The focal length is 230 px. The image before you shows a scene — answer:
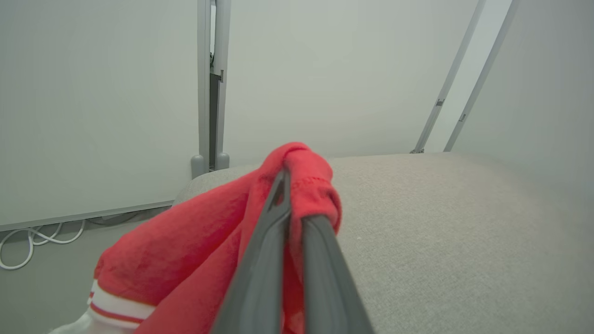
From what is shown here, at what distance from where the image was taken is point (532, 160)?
0.857 meters

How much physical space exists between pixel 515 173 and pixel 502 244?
1.588ft

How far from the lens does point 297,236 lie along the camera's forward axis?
0.073 metres

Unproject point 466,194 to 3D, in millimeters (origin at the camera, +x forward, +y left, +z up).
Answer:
(483, -372, -64)

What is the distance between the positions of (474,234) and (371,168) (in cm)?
23.2

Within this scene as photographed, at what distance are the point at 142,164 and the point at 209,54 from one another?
0.368 meters

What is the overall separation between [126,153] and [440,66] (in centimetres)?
128.9

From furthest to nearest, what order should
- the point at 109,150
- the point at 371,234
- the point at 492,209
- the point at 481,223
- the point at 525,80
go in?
the point at 525,80 → the point at 109,150 → the point at 492,209 → the point at 481,223 → the point at 371,234

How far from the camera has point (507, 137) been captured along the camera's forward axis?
936mm

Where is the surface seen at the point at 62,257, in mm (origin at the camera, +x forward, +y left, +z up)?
(589, 636, -253)

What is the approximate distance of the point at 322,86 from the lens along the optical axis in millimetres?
805

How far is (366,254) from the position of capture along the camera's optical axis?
0.958ft

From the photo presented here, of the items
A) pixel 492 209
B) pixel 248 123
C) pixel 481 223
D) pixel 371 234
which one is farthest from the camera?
pixel 248 123

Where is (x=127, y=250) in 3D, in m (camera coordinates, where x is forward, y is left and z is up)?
(0.137, 0.103, -0.053)

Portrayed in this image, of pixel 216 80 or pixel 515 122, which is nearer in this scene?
pixel 216 80

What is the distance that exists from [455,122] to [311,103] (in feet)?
2.740

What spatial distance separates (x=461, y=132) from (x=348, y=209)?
3.628ft

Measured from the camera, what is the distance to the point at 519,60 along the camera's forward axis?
87.8cm

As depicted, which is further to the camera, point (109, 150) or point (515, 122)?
point (515, 122)

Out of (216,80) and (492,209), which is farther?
(216,80)

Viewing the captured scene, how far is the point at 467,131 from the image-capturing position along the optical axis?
1.112m

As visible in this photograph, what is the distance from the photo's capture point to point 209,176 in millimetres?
450

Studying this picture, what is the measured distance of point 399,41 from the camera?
85.9 cm
